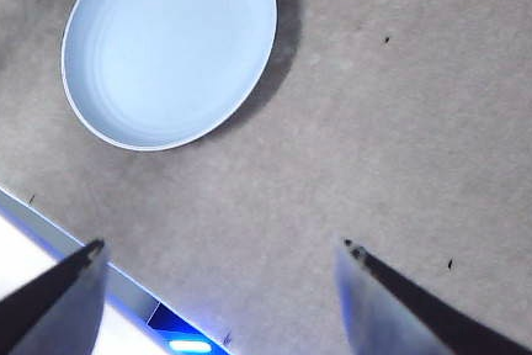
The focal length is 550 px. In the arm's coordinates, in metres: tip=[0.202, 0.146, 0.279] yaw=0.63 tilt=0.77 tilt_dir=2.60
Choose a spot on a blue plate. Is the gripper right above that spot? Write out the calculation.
Blue plate: at (170, 35)
Going straight down, the gripper lands at: (367, 308)
Error right in the picture ≈ -0.151 m
Error up in the picture ≈ 0.229 m
Picture right, in the arm's axes = (cos(yaw), sin(yaw)) = (cos(0.63), sin(0.63)) = (0.808, 0.589)
Picture up, in the arm's axes = (-sin(yaw), cos(yaw)) = (-0.589, 0.808)
Move = error right × picture right + error up × picture up = -0.151 × (0.808, 0.589) + 0.229 × (-0.589, 0.808) = (-0.257, 0.096) m
Target = tip + move = (0.202, 0.146) + (-0.257, 0.096) = (-0.055, 0.242) m
Distance to move = √((-0.257)² + 0.096²) = 0.274 m
Lined up (within 0.02 m)? 0.274 ≥ 0.02, so no
